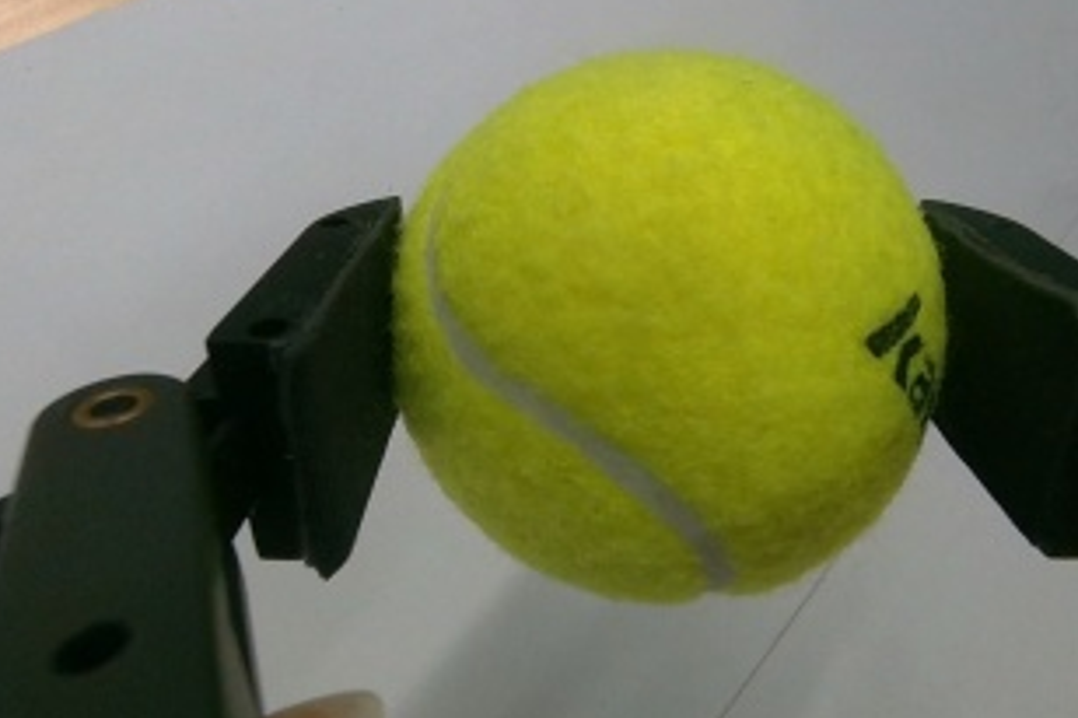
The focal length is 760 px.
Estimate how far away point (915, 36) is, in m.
0.321
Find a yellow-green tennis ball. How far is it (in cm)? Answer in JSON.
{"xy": [666, 292], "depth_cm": 5.9}
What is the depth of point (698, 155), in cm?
6.2
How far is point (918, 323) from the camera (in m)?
0.069
